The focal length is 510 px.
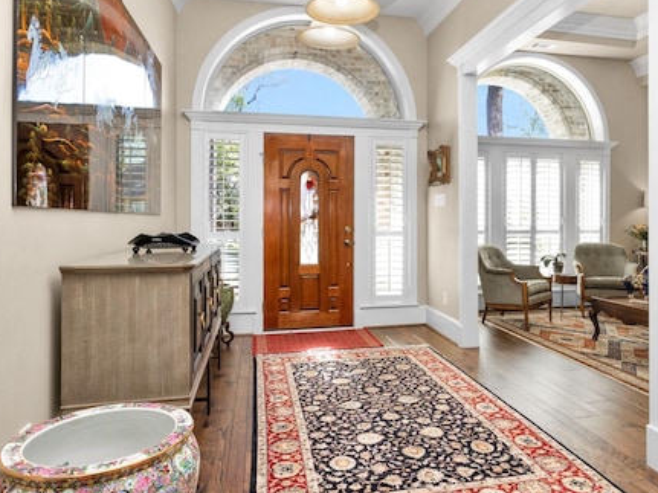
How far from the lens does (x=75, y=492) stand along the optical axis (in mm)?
1297

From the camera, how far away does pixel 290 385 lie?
146 inches

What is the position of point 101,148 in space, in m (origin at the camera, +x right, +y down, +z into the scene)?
(-1.13, -0.50, 2.72)

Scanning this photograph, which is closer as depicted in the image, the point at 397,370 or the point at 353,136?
the point at 397,370

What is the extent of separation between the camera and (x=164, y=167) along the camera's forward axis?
4616 millimetres

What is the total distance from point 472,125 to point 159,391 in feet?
12.0

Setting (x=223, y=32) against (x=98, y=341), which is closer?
(x=98, y=341)

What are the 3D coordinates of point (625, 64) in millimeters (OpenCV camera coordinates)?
(4345, -2670, 6935)

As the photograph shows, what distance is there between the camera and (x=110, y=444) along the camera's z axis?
1755 mm

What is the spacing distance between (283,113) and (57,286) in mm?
3576

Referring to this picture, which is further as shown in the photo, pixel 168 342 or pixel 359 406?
pixel 359 406

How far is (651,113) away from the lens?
228 cm

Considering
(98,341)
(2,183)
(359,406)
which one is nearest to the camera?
(2,183)

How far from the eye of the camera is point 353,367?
4.10 m

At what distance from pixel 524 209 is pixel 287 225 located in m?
3.49

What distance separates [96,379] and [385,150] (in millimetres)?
4095

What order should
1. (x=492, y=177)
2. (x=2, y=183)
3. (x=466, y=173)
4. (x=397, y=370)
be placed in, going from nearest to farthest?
(x=2, y=183)
(x=397, y=370)
(x=466, y=173)
(x=492, y=177)

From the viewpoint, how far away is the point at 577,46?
251 inches

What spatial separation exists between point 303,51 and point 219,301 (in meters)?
3.23

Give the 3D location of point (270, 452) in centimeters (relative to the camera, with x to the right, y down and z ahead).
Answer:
(-28, 103, 264)

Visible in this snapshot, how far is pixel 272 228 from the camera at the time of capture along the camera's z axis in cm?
556

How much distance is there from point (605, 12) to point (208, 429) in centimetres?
628

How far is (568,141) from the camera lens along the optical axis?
6820mm
